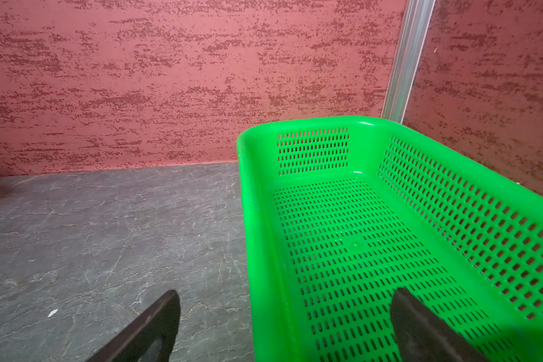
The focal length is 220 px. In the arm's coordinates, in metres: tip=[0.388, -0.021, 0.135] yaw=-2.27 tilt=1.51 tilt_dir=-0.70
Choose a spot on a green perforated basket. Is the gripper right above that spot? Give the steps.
Green perforated basket: at (244, 192)
Going straight down, the gripper lands at: (282, 338)
Gap right in the image ≈ -0.033 m
Gap up in the image ≈ 0.114 m
Image right, in the arm's axes = (cos(yaw), sin(yaw)) = (cos(-2.27), sin(-2.27)) = (-0.644, -0.765)
Image up, in the arm's axes = (-sin(yaw), cos(yaw)) = (0.765, -0.644)
Move = gap right × image right + gap up × image up = -0.033 × (-0.644, -0.765) + 0.114 × (0.765, -0.644) = (0.108, -0.048) m
Target = tip + move = (0.388, -0.021) + (0.108, -0.048) = (0.496, -0.069) m
Distance to move = √(0.108² + (-0.048)²) = 0.118 m
Lined up (within 0.02 m)? 0.118 ≥ 0.02, so no
